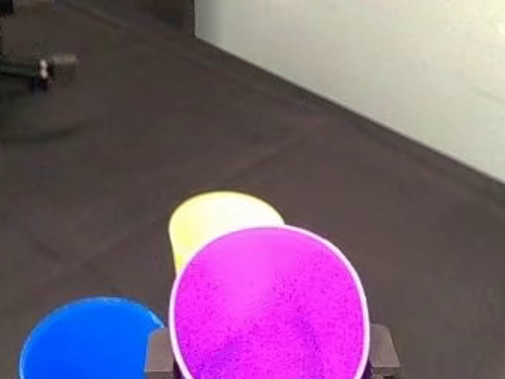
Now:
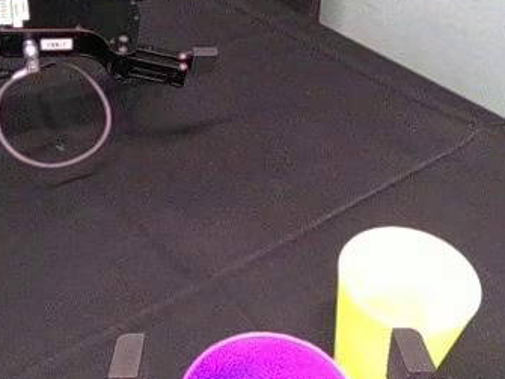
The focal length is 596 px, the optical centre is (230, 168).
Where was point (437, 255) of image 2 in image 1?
[255, 214]
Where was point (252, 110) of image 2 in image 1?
[121, 114]
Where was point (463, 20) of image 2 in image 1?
[323, 26]
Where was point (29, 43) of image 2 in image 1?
out of view
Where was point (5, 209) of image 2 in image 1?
out of view
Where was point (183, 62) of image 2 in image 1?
[44, 70]
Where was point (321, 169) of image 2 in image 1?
[182, 161]
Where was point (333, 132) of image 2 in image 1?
[195, 128]
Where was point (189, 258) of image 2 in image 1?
[57, 245]
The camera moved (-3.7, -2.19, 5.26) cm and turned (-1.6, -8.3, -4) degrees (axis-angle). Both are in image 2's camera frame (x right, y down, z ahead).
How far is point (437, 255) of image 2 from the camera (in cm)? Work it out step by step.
Same point in image 1: (255, 214)
Lens distortion: small
With the camera's turn undone = (255, 214) rotated by (1.6, 8.3, 4) degrees = (340, 203)
Disparity in x = 340 − 437 = -97 px
Pixels from centre = 340 − 230 = 110 px
Depth = (focal length × move right − pixels from centre × move ahead) / disparity = (596 × (-3.7) − 110 × 5.26) / (-97) = (-2205.2 − 578.6) / (-97) = -2783.8 / (-97) = 28.7 cm
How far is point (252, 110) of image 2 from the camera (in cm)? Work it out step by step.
Same point in image 1: (121, 114)
Lens distortion: small
With the camera's turn undone = (121, 114) rotated by (1.6, 8.3, 4) degrees = (213, 94)
Disparity in x = 213 − 252 = -39 px
Pixels from centre = 213 − 230 = -17 px
Depth = (focal length × move right − pixels from centre × move ahead) / disparity = (596 × (-3.7) − (-17) × 5.26) / (-39) = (-2205.2 − (-89.42)) / (-39) = -2115.78 / (-39) = 54.3 cm
